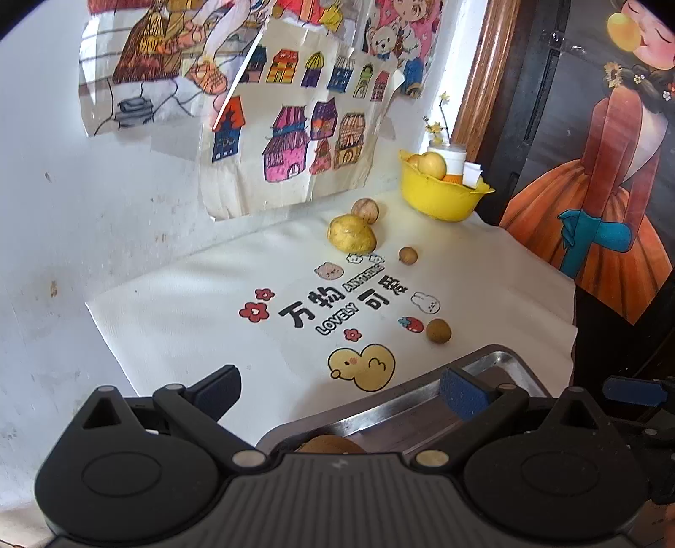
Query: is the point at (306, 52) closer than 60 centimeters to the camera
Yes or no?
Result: Yes.
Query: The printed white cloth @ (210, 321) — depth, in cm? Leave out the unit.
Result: 30
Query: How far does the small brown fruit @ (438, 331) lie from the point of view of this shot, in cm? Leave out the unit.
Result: 34
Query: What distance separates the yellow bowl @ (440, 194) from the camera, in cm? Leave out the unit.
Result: 56
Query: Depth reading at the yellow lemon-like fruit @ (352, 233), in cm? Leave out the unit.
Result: 42
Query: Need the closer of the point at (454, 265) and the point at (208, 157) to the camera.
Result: point at (208, 157)
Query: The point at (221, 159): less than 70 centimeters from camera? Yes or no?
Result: Yes.
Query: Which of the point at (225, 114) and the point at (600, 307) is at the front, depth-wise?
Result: point at (225, 114)
